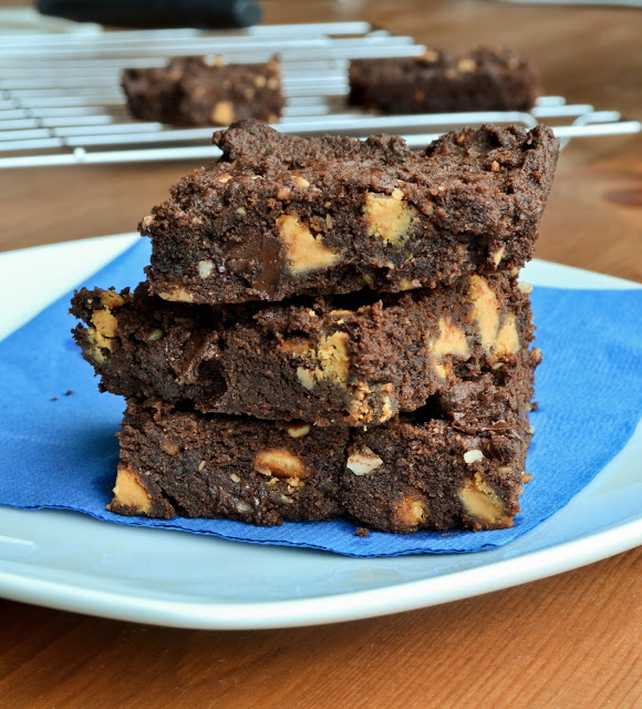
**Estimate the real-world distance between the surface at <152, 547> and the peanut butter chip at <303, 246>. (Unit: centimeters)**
Around 5.5cm.

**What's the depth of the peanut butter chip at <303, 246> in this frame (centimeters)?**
Maybe 24.5cm.

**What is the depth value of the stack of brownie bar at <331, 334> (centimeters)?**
The depth is 24.4cm.

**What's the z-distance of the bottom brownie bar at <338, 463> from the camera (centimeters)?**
Roughly 26.2cm from the viewpoint.

